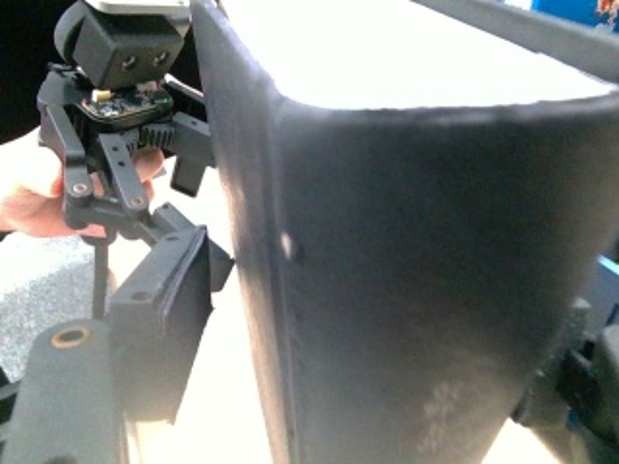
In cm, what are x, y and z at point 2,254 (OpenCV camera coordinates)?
(-121.6, 8.8, 160.0)

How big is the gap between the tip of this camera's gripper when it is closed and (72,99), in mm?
167

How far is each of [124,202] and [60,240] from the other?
1.675 metres

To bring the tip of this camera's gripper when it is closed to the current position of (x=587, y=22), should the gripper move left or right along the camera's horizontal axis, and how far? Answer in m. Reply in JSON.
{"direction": "right", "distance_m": 0.156}

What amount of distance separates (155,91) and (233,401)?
18.3cm

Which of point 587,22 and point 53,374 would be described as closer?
point 53,374

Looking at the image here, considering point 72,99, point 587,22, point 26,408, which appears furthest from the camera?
point 587,22

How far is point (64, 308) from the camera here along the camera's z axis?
1.304m

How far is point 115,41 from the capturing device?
18.9 cm

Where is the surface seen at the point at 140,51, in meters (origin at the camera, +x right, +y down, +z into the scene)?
(-0.083, -0.089, 0.201)

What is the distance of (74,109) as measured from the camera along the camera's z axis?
202 millimetres

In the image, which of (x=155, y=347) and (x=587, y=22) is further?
(x=587, y=22)

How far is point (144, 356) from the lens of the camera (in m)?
0.066

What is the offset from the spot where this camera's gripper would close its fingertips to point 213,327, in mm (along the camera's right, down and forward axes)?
(-70, 60, 175)

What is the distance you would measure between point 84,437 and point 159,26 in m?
0.213

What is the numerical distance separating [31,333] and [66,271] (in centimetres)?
26.4

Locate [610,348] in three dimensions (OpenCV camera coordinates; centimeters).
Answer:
(4.6, 1.8, 6.6)

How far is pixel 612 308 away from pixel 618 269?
17 mm

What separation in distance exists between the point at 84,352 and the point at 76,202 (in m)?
0.139

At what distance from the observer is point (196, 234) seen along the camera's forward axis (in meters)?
0.092

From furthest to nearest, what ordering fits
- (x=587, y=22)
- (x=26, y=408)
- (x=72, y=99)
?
(x=587, y=22) → (x=72, y=99) → (x=26, y=408)

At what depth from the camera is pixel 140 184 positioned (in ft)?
0.613

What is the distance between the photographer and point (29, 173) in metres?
0.219

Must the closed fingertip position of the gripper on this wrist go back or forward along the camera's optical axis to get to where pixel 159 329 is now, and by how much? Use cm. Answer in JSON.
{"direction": "back", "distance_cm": 4.6}

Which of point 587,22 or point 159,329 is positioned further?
point 587,22

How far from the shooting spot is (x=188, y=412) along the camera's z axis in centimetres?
24.3

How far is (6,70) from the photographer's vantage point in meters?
0.473
